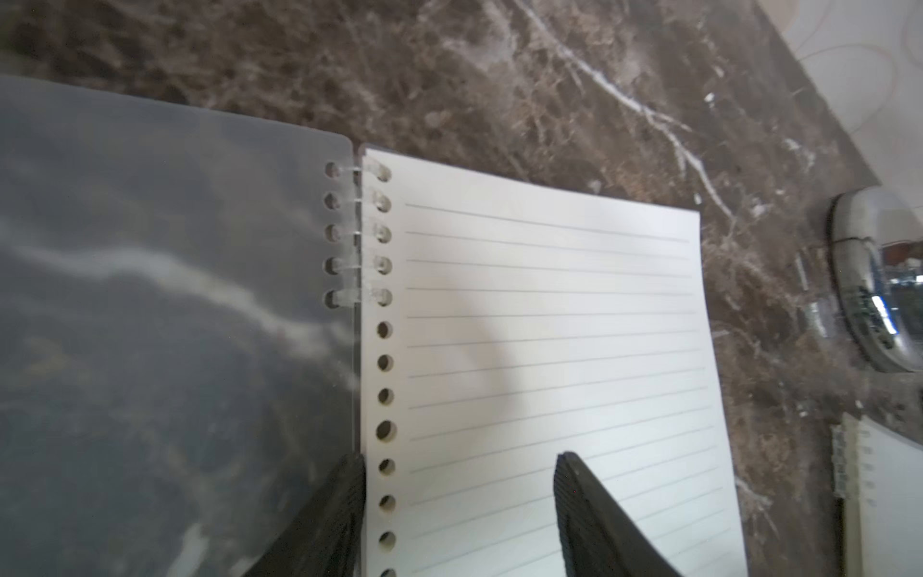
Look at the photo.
How far do I shift left or right to line up with the page @ (x=536, y=335)?
32mm right
Forward distance along the tool axis, fingertips to the page @ (x=536, y=335)?
45mm
how much up/down does the arm need to go, in the end effector's frame, to face the page @ (x=536, y=335) straight on
14mm up
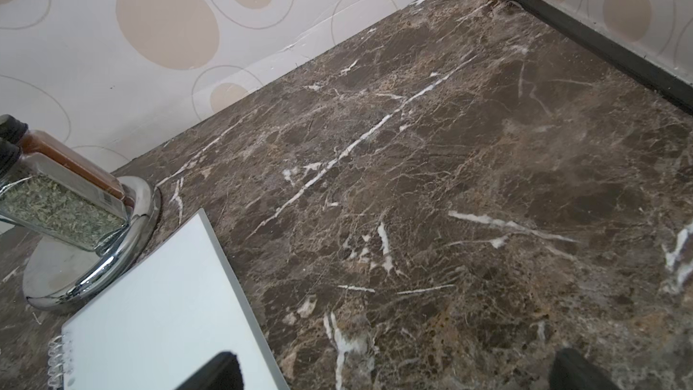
How far do I shift left or right to line up with the large lined notebook @ (x=173, y=313)?
185mm left
Forward distance along the tool axis, fingertips to the chrome stand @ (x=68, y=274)?
178mm
